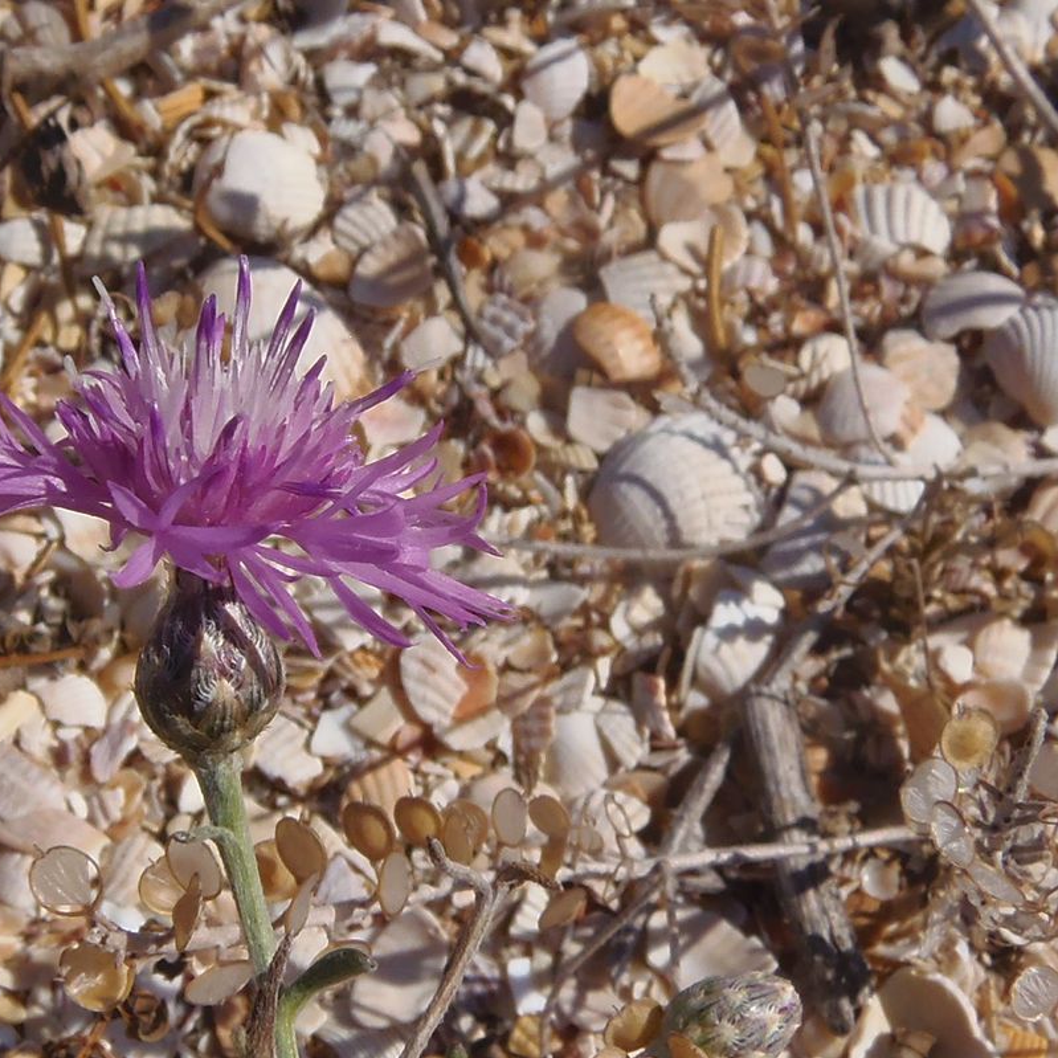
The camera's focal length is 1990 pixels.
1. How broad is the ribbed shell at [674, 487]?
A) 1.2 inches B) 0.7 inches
B
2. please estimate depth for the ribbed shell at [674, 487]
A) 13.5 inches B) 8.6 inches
B
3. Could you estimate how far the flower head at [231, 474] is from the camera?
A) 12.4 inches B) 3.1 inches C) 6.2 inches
C
